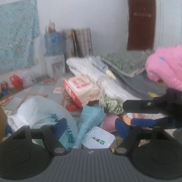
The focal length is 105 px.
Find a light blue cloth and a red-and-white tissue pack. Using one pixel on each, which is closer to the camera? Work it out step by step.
Light blue cloth: at (89, 117), depth ≈ 27.0 cm
Red-and-white tissue pack: at (81, 88), depth ≈ 40.1 cm
Compare the depths: 27.0 < 40.1
Answer: light blue cloth
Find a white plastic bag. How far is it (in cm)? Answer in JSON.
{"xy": [39, 112], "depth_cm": 22.8}
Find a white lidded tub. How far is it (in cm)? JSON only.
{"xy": [98, 138], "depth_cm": 22.8}
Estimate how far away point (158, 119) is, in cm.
18.2
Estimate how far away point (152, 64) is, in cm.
49.5
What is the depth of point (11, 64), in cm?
125.5
